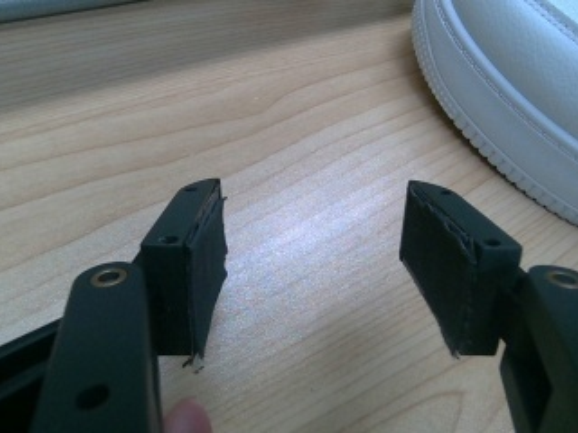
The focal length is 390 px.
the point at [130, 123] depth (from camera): 0.142 m
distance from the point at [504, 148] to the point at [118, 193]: 0.151 m
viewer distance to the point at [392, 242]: 0.143 m
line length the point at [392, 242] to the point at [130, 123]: 0.105 m
